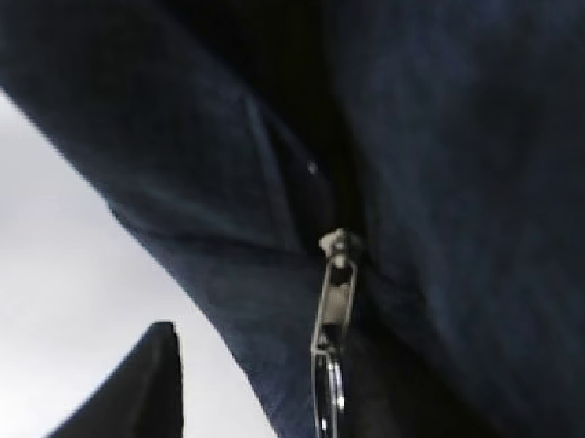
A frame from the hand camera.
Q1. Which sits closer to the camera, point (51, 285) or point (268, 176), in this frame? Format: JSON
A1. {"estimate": "point (268, 176)"}

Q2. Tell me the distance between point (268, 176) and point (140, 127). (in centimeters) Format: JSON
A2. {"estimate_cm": 2.1}

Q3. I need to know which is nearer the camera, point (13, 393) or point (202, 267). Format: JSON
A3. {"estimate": "point (202, 267)"}

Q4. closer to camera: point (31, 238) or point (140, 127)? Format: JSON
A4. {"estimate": "point (140, 127)"}

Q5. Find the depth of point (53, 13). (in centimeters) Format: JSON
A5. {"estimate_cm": 8.1}

